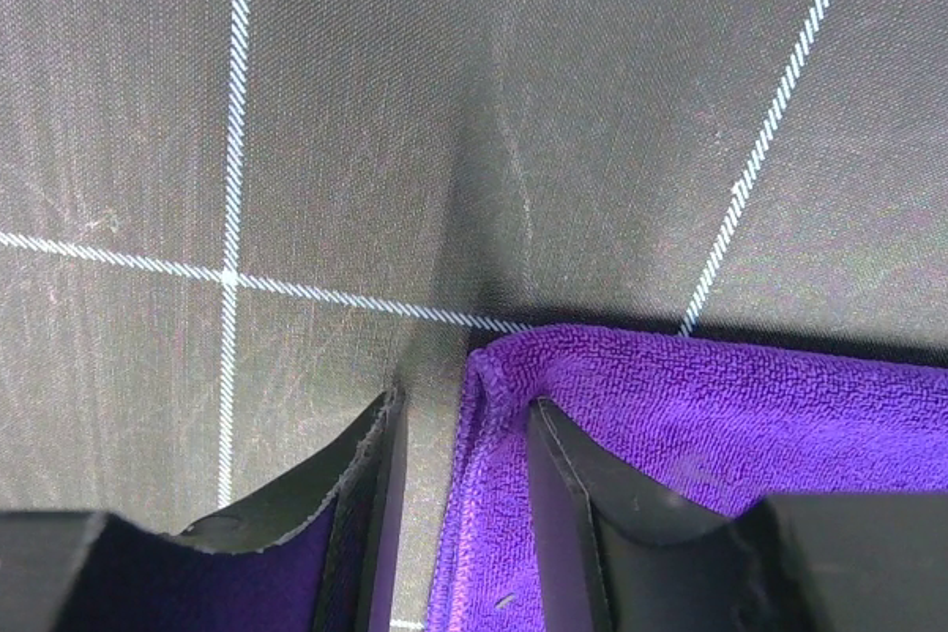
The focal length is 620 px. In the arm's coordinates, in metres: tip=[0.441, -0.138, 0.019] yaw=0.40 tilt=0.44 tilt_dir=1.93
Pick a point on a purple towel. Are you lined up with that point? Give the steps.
Purple towel: at (732, 424)
Going straight down, the gripper lands at: (465, 410)
Offset right in the image ≈ 0.065 m
Offset up in the image ≈ -0.003 m
Image right, in the arm's axes = (cos(yaw), sin(yaw)) = (cos(0.40), sin(0.40)) = (0.921, 0.389)
Image up, in the arm's axes = (-sin(yaw), cos(yaw)) = (-0.389, 0.921)
Move = offset right × image right + offset up × image up = 0.065 × (0.921, 0.389) + (-0.003) × (-0.389, 0.921) = (0.061, 0.023) m
Target = tip + move = (0.441, -0.138) + (0.061, 0.023) = (0.502, -0.115) m
Distance to move = √(0.061² + 0.023²) = 0.065 m
Lined up (within 0.02 m)? 0.065 ≥ 0.02, so no
